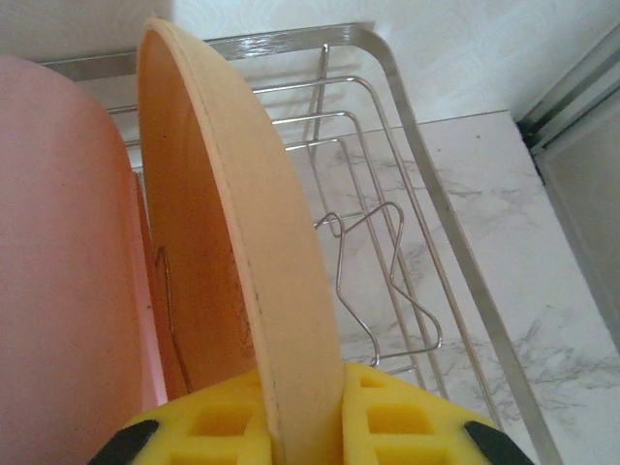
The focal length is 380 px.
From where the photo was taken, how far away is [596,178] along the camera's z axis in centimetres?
34.0

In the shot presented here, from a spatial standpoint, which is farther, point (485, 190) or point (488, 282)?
point (485, 190)

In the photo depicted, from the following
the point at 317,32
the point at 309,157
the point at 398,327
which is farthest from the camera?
the point at 309,157

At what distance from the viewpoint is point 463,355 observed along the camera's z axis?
10.79 inches

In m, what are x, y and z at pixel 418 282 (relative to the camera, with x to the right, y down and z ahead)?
(0.082, 0.035, 0.287)

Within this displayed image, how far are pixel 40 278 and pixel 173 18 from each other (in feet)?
0.50

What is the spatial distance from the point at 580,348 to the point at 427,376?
0.12 metres

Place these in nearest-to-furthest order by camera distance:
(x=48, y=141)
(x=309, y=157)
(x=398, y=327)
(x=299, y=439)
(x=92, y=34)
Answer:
(x=299, y=439), (x=48, y=141), (x=92, y=34), (x=398, y=327), (x=309, y=157)

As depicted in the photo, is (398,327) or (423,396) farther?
(398,327)

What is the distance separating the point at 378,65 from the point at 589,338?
25.7 cm

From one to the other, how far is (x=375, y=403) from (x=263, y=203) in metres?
0.04

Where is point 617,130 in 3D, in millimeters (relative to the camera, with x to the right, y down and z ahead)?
(256, -88, 314)

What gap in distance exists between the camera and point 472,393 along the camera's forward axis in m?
0.27

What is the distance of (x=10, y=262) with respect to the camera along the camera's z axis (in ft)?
0.25

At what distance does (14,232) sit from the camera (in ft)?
0.26

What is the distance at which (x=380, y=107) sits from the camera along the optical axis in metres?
0.23

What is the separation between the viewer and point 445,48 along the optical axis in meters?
0.25

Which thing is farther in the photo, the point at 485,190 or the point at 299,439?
the point at 485,190

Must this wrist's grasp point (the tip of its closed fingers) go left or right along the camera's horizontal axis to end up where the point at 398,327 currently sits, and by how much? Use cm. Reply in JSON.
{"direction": "right", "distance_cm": 6.4}

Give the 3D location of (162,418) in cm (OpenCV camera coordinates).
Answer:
(-2.5, 3.1, 6.5)

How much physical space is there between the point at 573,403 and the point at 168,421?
1.022 ft

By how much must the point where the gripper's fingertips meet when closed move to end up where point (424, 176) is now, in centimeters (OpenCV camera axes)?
(5.9, -6.6, 10.4)

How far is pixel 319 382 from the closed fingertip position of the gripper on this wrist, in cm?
2.3

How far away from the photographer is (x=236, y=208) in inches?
2.60

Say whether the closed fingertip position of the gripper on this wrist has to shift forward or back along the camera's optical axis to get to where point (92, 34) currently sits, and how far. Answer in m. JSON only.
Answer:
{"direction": "forward", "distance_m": 0.086}

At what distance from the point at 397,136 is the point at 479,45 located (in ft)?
0.30

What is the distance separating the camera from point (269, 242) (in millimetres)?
71
